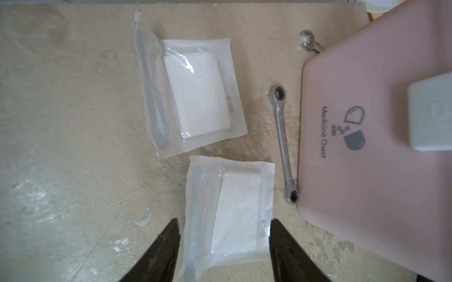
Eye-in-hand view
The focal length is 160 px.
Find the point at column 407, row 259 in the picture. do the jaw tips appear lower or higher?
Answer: higher
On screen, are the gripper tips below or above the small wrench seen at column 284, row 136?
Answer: below
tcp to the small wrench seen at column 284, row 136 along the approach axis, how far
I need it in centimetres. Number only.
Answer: 11.5
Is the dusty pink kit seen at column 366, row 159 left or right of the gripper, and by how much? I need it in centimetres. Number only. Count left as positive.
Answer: -12.5
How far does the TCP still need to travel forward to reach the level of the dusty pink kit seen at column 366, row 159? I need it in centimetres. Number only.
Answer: 5.4
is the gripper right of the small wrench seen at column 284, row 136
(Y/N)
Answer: N
